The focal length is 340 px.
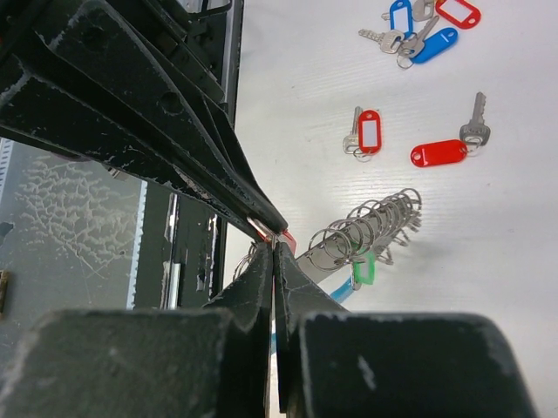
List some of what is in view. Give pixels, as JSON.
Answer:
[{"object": "green tag", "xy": [364, 269]}]

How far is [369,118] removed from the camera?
35.4 cm

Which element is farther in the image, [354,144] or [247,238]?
[247,238]

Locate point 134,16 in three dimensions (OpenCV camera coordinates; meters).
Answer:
(-0.060, -0.082, 0.141)

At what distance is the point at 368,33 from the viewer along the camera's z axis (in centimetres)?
37.7

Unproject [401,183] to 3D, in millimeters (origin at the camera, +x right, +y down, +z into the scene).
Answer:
(119, -26, 329)

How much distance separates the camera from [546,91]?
0.970 feet

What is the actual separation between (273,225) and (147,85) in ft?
0.263

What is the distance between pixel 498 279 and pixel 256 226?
232 mm

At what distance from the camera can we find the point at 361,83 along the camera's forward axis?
1.210ft

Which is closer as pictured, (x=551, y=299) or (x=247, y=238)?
(x=551, y=299)

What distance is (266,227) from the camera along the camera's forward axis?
164 mm

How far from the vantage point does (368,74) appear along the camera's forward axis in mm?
368

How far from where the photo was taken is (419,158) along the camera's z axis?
12.83 inches

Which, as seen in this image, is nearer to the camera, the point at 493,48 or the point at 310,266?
the point at 310,266

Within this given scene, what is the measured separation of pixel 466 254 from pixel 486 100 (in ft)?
0.477

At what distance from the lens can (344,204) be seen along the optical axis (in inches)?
13.69

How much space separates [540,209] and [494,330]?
31.3 cm
